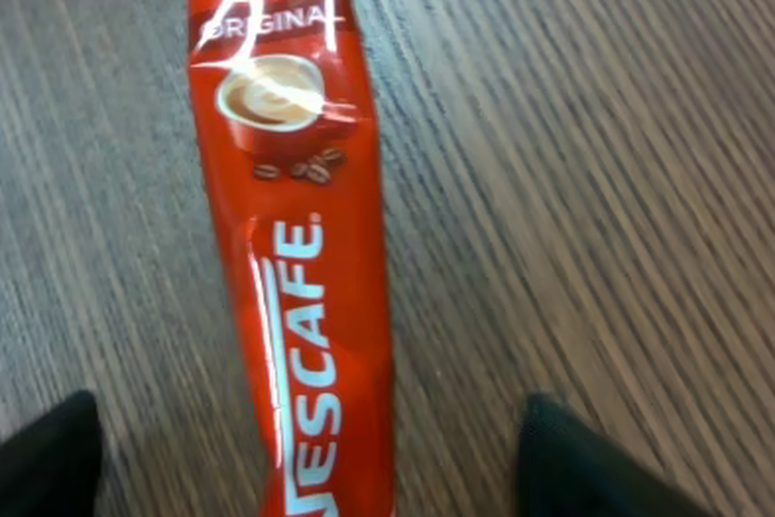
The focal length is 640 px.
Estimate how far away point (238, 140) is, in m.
0.104
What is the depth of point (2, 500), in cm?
6.5
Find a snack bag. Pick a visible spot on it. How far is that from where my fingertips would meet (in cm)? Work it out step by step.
Where the fingertips would meet: pixel (309, 423), depth ~ 9.5 cm
Snack bag: pixel (280, 75), depth ~ 11.0 cm
Forward = object depth - fingertip depth = 11.0 - 9.5 = 1.5 cm
Right of the fingertips ~ -0.5 cm
Down from the fingertips ~ -5.4 cm
Straight-line distance = sqrt(forward**2 + right**2 + down**2) = sqrt(1.5**2 + (-0.5)**2 + (-5.4)**2) = 5.6 cm
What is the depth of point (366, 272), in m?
0.097
